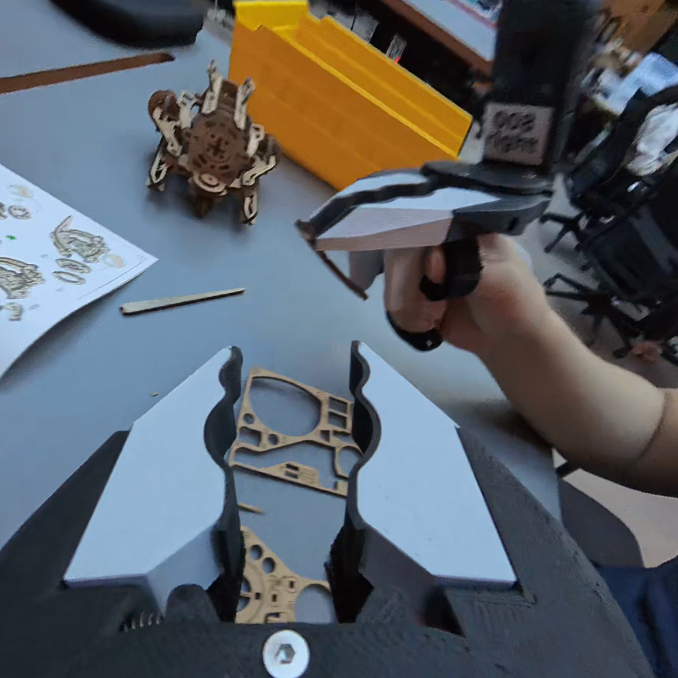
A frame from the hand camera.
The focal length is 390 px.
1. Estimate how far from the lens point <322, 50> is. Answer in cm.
60.0 cm
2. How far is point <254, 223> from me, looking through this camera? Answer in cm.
35.6 cm
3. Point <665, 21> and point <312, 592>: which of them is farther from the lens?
Point <665, 21>
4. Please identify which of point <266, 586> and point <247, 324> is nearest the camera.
Point <266, 586>
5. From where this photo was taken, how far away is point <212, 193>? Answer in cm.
32.9 cm
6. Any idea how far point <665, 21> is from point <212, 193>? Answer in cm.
778.1 cm
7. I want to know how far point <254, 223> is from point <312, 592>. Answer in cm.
29.4 cm
